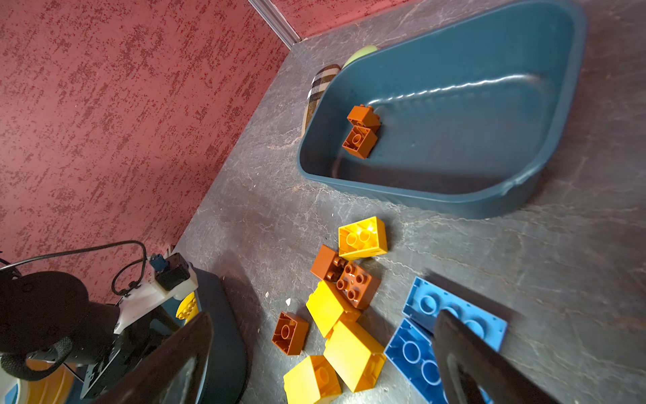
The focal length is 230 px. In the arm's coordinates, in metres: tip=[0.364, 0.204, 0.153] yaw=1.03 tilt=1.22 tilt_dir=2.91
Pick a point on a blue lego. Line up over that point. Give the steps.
Blue lego: at (409, 349)
Going straight down, the gripper lands at: (419, 345)
Offset right in the picture ≈ -0.009 m
Offset up in the picture ≈ -0.002 m
Picture right, in the arm's axes = (cos(yaw), sin(yaw)) = (cos(1.03), sin(1.03)) = (0.515, 0.857)
Picture up, in the arm's axes = (-sin(yaw), cos(yaw)) = (-0.857, 0.515)
Move = offset right × picture right + offset up × picture up = -0.009 × (0.515, 0.857) + (-0.002) × (-0.857, 0.515) = (-0.003, -0.009) m
New position = tip + move = (0.364, 0.204) + (-0.003, -0.009) = (0.361, 0.195) m
Length of the move = √((-0.003)² + (-0.009)²) = 0.009 m
Lined up already (within 0.02 m)? 0.009 < 0.02, so yes
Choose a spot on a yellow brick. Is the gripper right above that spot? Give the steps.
Yellow brick: at (353, 354)
Going straight down, the gripper lands at: (419, 345)
Offset right in the picture ≈ -0.052 m
Offset up in the picture ≈ -0.002 m
Picture right, in the arm's axes = (cos(yaw), sin(yaw)) = (cos(1.03), sin(1.03)) = (0.515, 0.857)
Picture up, in the arm's axes = (-sin(yaw), cos(yaw)) = (-0.857, 0.515)
Move = offset right × picture right + offset up × picture up = -0.052 × (0.515, 0.857) + (-0.002) × (-0.857, 0.515) = (-0.025, -0.046) m
New position = tip + move = (0.364, 0.204) + (-0.025, -0.046) = (0.339, 0.158) m
Length of the move = √((-0.025)² + (-0.046)²) = 0.052 m
Lined up (within 0.02 m)? 0.052 ≥ 0.02, so no
